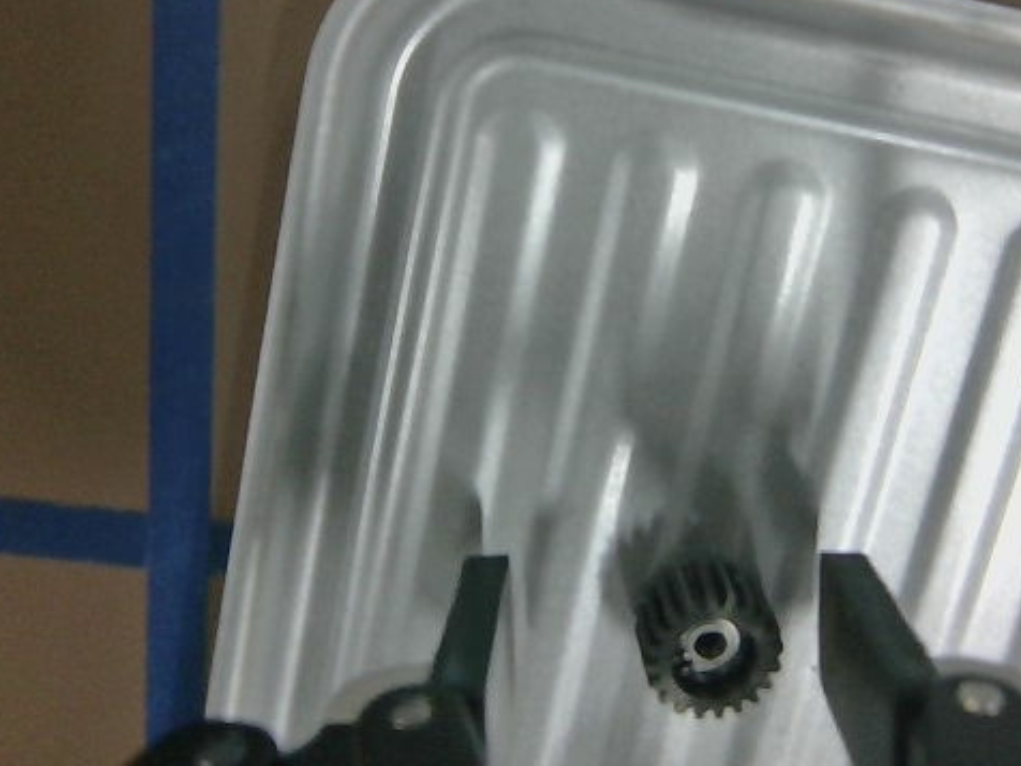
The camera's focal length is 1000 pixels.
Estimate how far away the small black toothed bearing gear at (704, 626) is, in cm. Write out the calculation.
Real span ≈ 2.2 cm
Opposite edges: (683, 563), (731, 707)
Apparent span = √((731 - 683)² + (707 - 563)²) = 152 px
Depth = focal length · real span / apparent span = 1000 · 2.2 / 152 = 14.5 cm
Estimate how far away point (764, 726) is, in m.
0.167
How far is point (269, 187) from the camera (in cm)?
15.1
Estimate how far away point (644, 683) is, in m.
0.165
